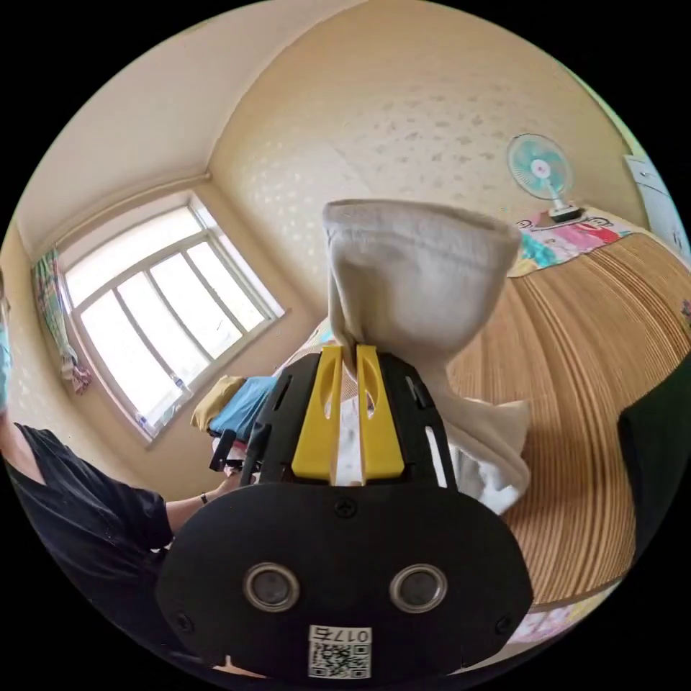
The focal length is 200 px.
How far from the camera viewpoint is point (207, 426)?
32.08 inches

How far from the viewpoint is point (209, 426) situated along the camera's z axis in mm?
809
